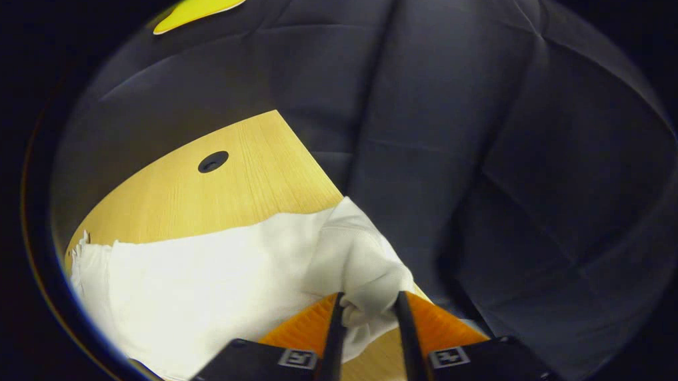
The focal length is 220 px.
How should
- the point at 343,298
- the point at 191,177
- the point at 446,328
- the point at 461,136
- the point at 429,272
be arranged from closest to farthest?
the point at 446,328
the point at 343,298
the point at 191,177
the point at 461,136
the point at 429,272

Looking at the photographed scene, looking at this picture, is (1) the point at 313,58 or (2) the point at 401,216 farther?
(2) the point at 401,216

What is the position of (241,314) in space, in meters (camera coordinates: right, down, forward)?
(-0.078, 0.102, 0.123)

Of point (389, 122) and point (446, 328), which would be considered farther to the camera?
point (389, 122)

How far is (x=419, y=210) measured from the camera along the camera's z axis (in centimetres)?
45.3

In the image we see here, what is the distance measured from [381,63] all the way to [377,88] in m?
0.057

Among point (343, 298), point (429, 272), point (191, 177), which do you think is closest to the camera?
point (343, 298)

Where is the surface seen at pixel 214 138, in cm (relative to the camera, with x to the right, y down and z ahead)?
(-23.8, -11.4, 34.5)

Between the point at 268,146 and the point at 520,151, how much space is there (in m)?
0.413

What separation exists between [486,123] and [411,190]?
223mm

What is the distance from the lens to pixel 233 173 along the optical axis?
0.257 metres

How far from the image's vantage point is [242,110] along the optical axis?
1.221 ft

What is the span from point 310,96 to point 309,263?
37.2cm

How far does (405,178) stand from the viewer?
0.421 m

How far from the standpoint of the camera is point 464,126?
31.5 centimetres

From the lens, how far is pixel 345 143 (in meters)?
0.469

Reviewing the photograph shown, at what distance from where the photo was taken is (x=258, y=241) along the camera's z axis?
173 millimetres

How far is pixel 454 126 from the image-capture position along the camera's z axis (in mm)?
319

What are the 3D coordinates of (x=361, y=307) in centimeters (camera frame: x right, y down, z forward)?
(1.1, 7.8, 10.8)

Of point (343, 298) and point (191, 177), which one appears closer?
point (343, 298)

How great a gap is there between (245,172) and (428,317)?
25.7cm

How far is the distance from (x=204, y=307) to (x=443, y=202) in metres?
0.452

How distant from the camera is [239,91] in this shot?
33.3 centimetres
